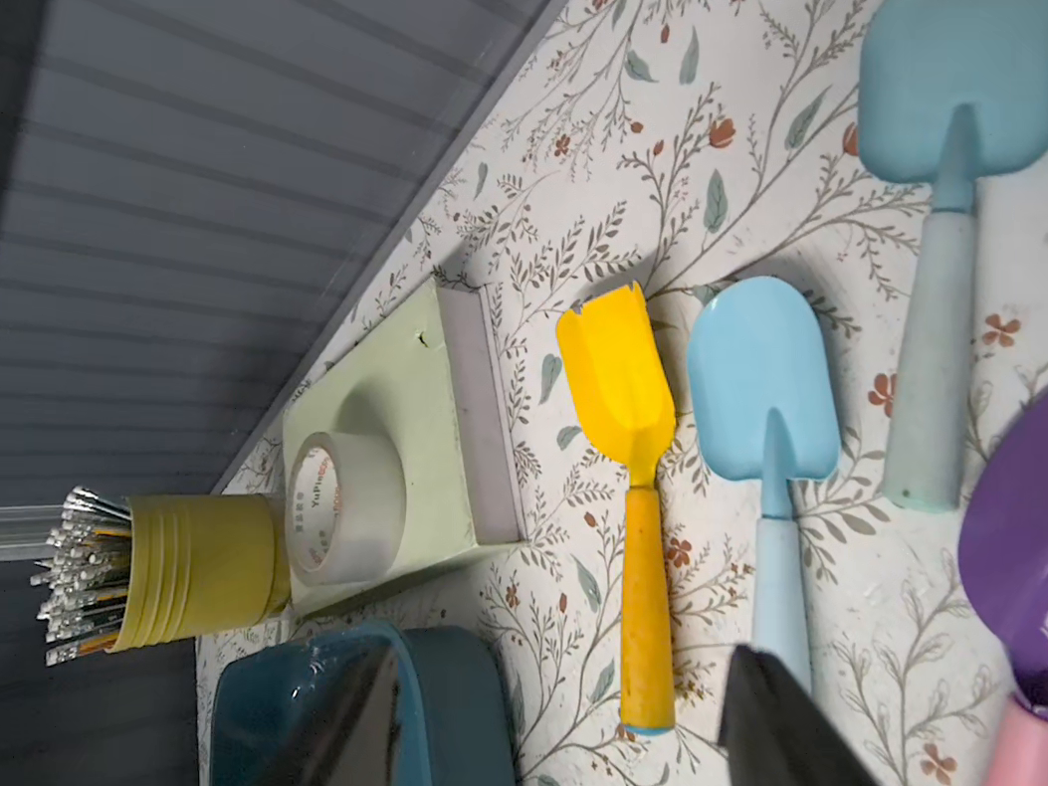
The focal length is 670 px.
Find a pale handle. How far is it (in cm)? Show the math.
Position in the image: (932, 370)
Endpoints: (919, 508), (949, 212)
Size in the image = sqrt((949 - 919)^2 + (508 - 212)^2) = 298 px
Real size ≈ 10.3 cm
Depth = focal length * real size / size in the image = 670 * 10.3 / 298 = 23.2 cm
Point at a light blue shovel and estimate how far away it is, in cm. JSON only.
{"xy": [759, 361], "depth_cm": 30.6}
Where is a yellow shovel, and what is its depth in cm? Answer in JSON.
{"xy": [613, 370], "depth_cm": 37.3}
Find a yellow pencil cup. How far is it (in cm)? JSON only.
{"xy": [209, 581], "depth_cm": 55.1}
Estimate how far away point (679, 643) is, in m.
0.33
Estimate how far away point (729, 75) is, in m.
0.35
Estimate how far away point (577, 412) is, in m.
0.38
